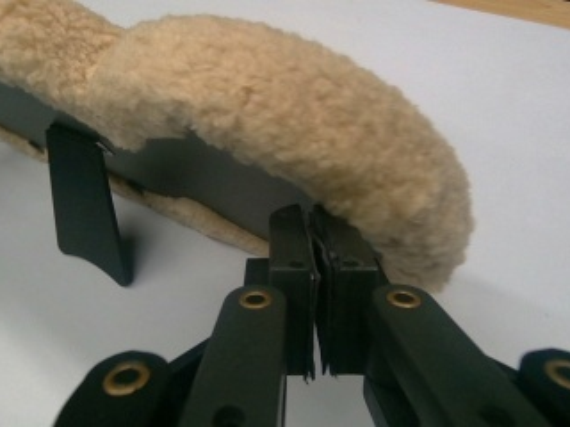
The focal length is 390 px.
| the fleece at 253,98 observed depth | 3.1 in. |
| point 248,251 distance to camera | 7.6 in. |
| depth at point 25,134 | 8.1 in. |
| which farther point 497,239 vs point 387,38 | Point 387,38. |
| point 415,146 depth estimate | 3.3 in. |
